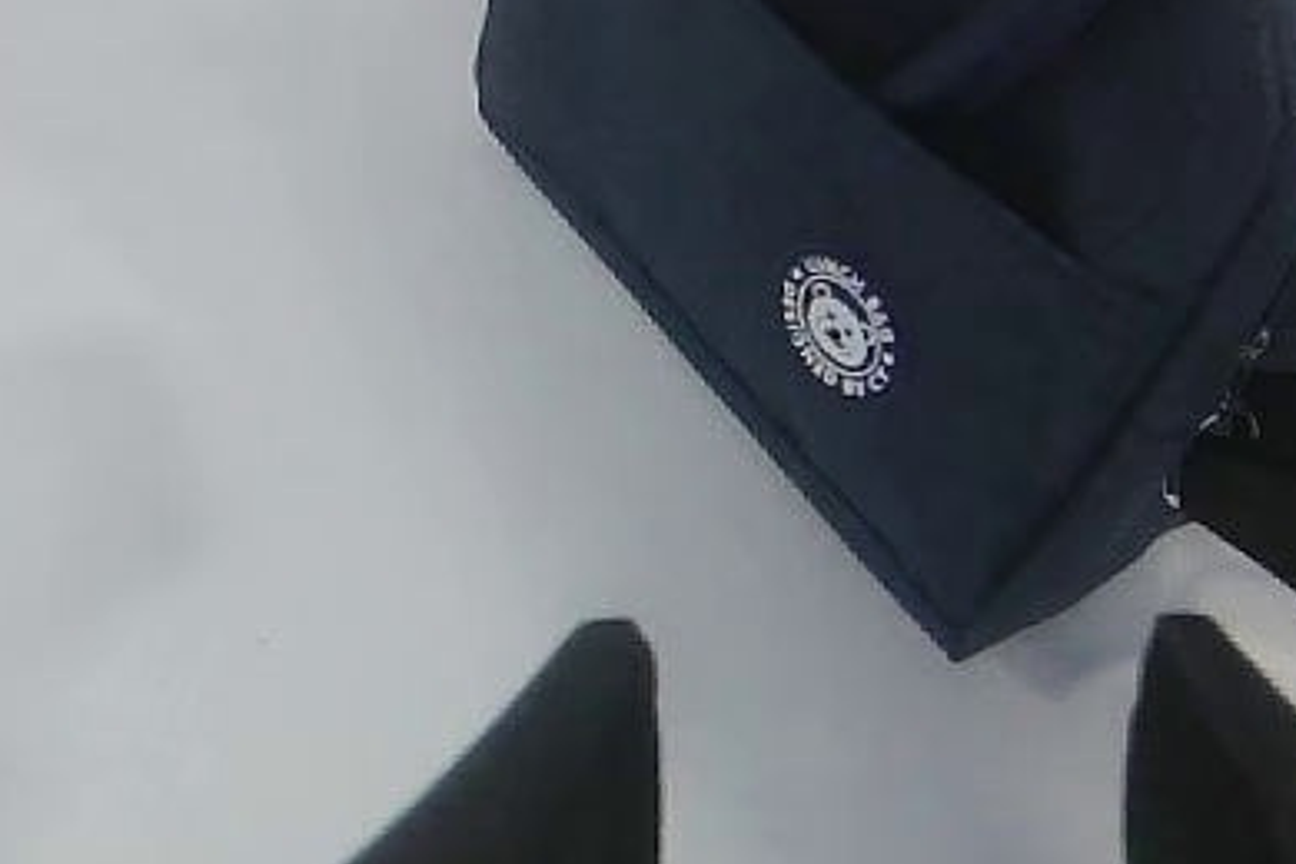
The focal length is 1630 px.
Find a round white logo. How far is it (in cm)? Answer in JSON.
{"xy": [842, 327], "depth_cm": 36.0}
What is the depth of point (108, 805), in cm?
33.6
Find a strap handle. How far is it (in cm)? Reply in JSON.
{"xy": [958, 74], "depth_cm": 30.9}
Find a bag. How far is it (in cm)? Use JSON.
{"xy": [1025, 8], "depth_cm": 29.4}
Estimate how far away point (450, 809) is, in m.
0.090
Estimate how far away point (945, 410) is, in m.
0.345
